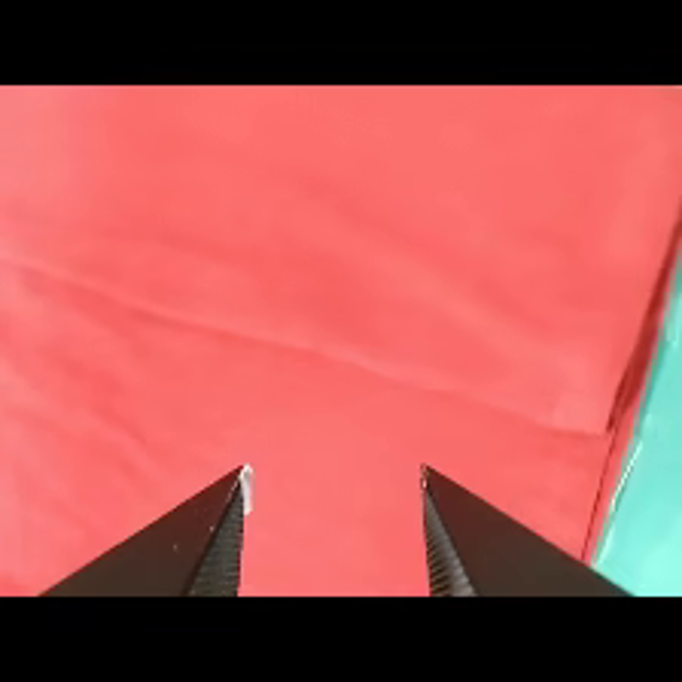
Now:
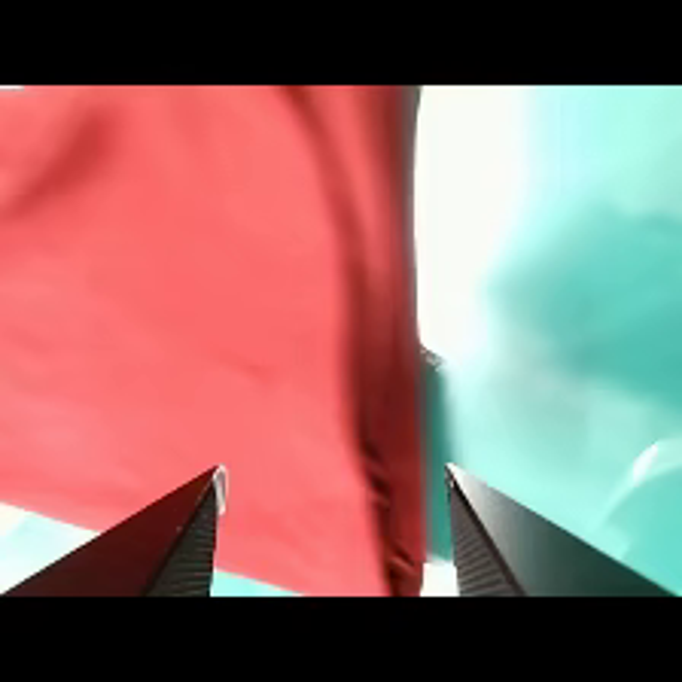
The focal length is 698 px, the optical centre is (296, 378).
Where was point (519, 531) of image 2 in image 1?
on the gripper
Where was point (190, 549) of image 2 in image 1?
on the gripper
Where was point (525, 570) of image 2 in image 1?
on the gripper
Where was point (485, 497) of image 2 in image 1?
on the gripper
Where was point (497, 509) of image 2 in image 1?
on the gripper
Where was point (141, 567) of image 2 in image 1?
on the gripper
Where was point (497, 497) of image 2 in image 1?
on the gripper
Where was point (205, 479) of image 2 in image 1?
on the gripper
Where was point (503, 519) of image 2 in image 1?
on the gripper
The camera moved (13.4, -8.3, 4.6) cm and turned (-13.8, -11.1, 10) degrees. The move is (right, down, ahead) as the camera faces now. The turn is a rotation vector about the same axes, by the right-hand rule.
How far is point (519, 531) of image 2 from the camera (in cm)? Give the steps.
Same point in image 1: it moves with the camera, so can't triangulate
Depth by eye ~ 12.6 cm
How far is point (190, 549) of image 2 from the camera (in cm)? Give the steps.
Same point in image 1: it moves with the camera, so can't triangulate
Depth by eye ~ 14.1 cm
